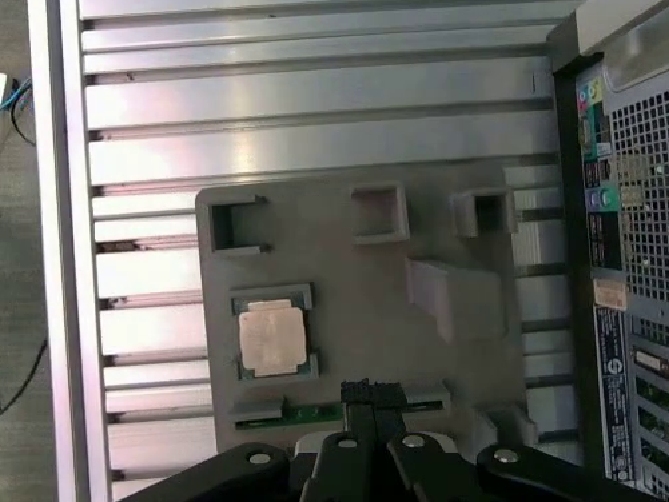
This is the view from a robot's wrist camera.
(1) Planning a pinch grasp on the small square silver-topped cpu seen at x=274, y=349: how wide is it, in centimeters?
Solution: Approximately 4.3cm.
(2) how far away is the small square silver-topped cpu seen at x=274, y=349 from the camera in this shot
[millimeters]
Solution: Around 349mm.
